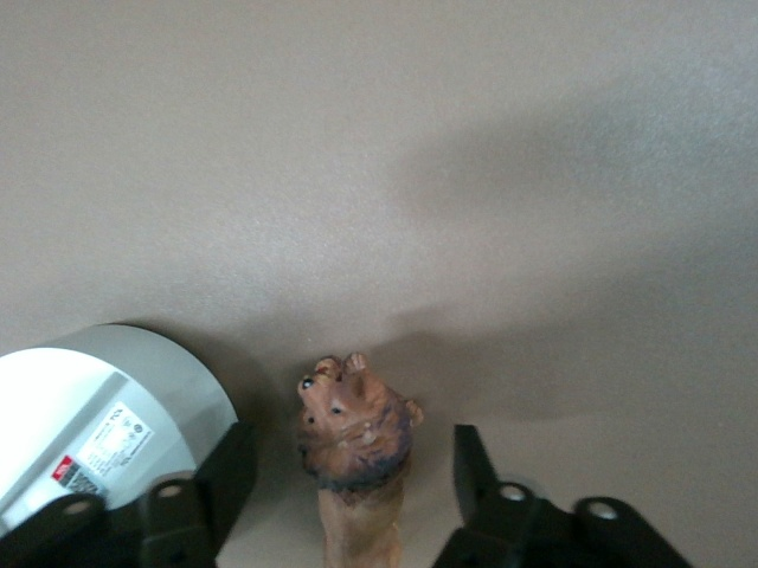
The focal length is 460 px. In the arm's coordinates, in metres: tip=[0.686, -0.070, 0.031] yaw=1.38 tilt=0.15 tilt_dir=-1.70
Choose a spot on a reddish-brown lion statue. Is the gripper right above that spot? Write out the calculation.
Reddish-brown lion statue: pixel (355, 431)
Spot straight below the gripper: (353, 462)
Offset right in the picture ≈ 0.009 m
Offset up in the picture ≈ 0.027 m
Picture right, in the arm's axes = (cos(yaw), sin(yaw)) = (cos(1.38), sin(1.38)) = (0.190, 0.982)
Picture up, in the arm's axes = (-sin(yaw), cos(yaw)) = (-0.982, 0.190)
Move = offset right × picture right + offset up × picture up = 0.009 × (0.190, 0.982) + 0.027 × (-0.982, 0.190) = (-0.025, 0.014) m
Target = tip + move = (0.686, -0.070) + (-0.025, 0.014) = (0.661, -0.056) m
Distance to move = √((-0.025)² + 0.014²) = 0.029 m
Lined up (within 0.02 m)? 0.029 ≥ 0.02, so no
